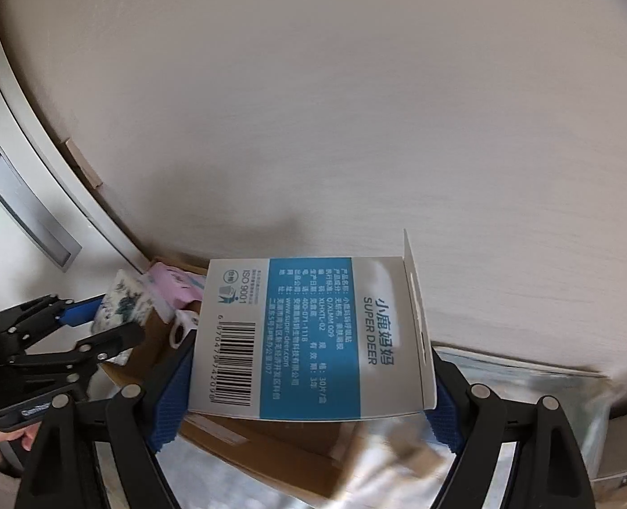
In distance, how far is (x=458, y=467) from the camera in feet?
0.14

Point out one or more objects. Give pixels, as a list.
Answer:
- recessed grey handle (30, 210)

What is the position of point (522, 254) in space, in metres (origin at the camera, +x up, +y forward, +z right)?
(0.000, 0.132, 0.128)

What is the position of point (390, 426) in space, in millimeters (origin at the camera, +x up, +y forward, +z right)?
(-177, 235, 81)

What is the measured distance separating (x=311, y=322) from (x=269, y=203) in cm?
12.0

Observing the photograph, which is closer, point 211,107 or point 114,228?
point 211,107

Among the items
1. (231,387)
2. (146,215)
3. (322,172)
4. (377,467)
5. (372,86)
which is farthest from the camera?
(146,215)

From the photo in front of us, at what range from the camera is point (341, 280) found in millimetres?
100

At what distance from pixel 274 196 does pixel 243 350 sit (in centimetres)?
12.1

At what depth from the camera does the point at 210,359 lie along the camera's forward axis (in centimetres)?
8.6

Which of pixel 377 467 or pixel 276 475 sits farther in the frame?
pixel 377 467

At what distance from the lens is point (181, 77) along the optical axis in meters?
0.13

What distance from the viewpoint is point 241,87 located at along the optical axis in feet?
0.41

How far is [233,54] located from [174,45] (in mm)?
44

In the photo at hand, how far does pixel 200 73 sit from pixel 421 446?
35.9cm

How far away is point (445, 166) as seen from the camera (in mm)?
118

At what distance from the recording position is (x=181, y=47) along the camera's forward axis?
0.11m

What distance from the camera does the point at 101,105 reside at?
16.6cm
